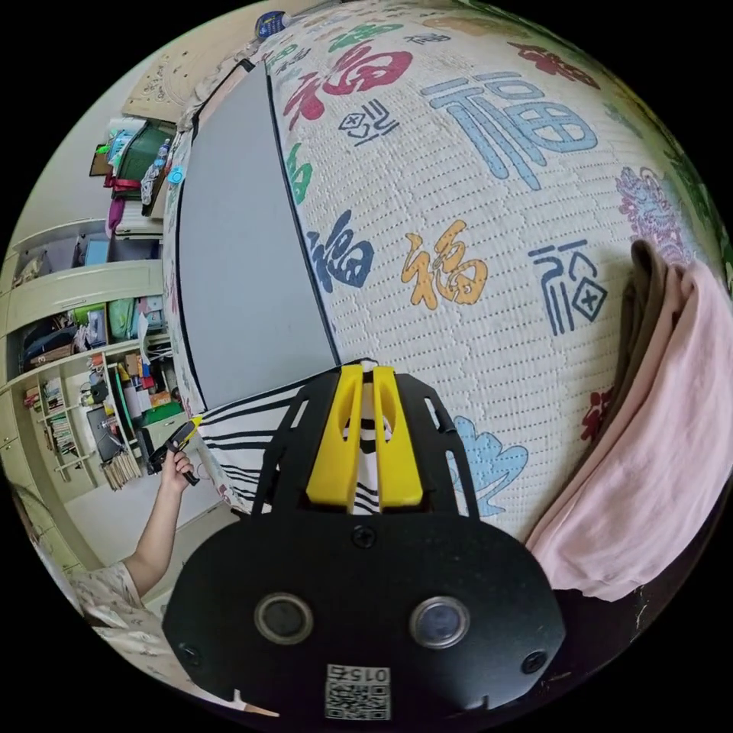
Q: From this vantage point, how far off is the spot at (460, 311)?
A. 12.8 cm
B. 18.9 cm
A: B
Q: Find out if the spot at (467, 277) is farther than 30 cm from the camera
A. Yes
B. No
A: B
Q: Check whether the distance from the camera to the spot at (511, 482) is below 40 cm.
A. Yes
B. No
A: A
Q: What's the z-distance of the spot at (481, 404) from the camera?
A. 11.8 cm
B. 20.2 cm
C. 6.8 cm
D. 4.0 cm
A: B
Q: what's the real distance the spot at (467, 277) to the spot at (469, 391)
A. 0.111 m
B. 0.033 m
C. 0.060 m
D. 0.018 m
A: A
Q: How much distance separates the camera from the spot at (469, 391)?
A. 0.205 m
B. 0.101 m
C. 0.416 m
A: A
